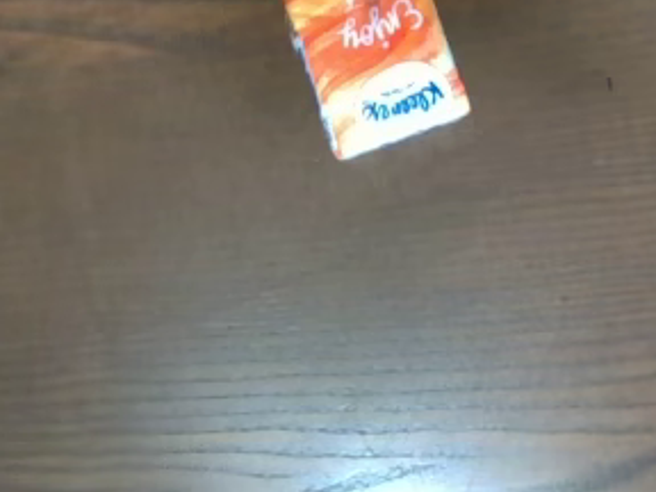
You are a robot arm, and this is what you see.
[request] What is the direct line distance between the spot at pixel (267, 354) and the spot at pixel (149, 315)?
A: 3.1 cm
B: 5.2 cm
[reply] B
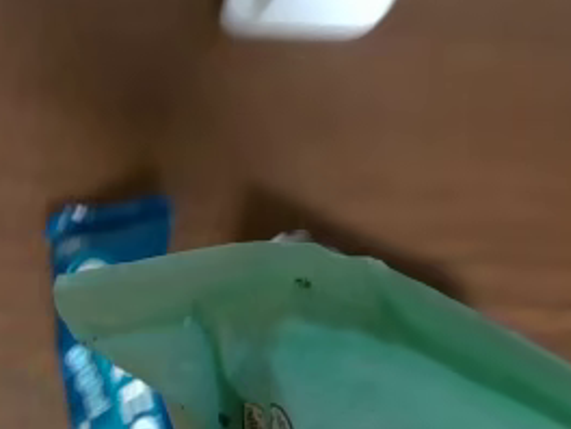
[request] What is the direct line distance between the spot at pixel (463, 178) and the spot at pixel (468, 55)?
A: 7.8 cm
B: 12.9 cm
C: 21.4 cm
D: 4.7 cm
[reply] A
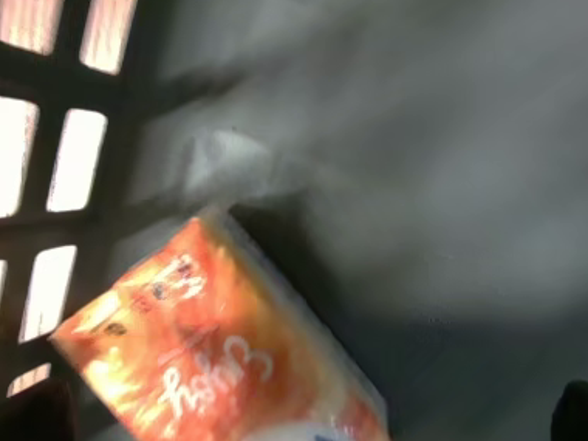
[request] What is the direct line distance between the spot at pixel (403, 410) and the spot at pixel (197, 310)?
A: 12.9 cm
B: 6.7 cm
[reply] B
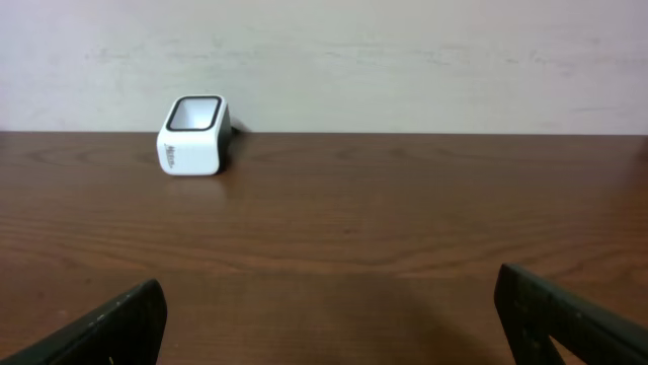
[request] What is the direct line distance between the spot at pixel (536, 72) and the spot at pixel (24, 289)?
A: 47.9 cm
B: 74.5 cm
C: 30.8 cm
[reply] B
